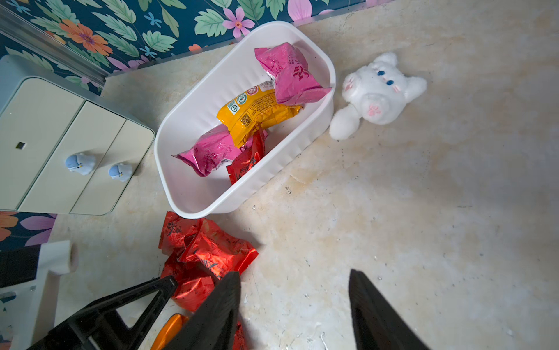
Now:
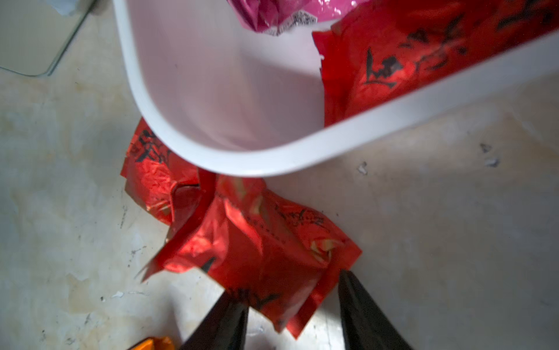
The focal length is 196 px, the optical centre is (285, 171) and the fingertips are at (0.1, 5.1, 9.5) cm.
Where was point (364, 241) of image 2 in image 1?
[259, 234]
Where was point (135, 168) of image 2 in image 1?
[167, 238]
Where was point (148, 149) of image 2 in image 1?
[171, 229]
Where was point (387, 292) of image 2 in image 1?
[270, 251]
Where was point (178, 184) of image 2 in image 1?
[185, 236]
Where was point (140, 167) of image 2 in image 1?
[169, 237]
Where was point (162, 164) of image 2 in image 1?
[178, 233]
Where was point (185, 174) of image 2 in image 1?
[187, 232]
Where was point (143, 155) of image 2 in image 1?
[170, 232]
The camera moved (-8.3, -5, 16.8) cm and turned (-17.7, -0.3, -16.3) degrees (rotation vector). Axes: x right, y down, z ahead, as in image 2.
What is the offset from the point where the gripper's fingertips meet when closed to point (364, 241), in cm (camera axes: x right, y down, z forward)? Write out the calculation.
Same point in image 1: (259, 234)
Lens distortion: small
With the camera's turn undone = (259, 234) rotated by (17.7, 0.3, 16.3) degrees = (254, 163)
Parallax in x = 254 - 364 = -110 px
Pixels from centre = 254 - 285 = -31 px
Depth = (focal length * move right - pixels from centre * move ahead) / parallax = (196 * (-8.3) - (-31) * 16.8) / (-110) = (-1626.8 - (-520.8)) / (-110) = -1106 / (-110) = 10.1 cm
Right of the camera ~ 4.1 cm
Down from the camera ~ 3.4 cm
Offset = (right, down, depth) - fingertips = (4.1, 3.4, 10.1) - (0.1, 5.1, 9.5) = (4.0, -1.7, 0.6) cm
Between the fingers? maybe
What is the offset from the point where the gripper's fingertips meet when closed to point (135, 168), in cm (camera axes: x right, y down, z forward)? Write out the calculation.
Same point in image 1: (167, 238)
Lens distortion: small
With the camera's turn undone = (167, 238) rotated by (17.7, 0.3, 16.3) degrees = (167, 142)
Parallax in x = 167 - 135 = 32 px
Pixels from centre = 167 - 285 = -118 px
Depth = (focal length * move right - pixels from centre * move ahead) / parallax = (196 * (-8.3) - (-118) * 16.8) / 32 = (-1626.8 - (-1982.4)) / 32 = 355.6 / 32 = 11.1 cm
Right of the camera = (x - centre x) * depth / focal length = (135 - 285) * 11.1 / 196 = -8.5 cm
Down from the camera = (y - centre y) * depth / focal length = (168 - 171) * 11.1 / 196 = -0.2 cm
Offset = (right, down, depth) - fingertips = (-8.5, -0.2, 11.1) - (0.1, 5.1, 9.5) = (-8.6, -5.3, 1.6) cm
Between the fingers? no
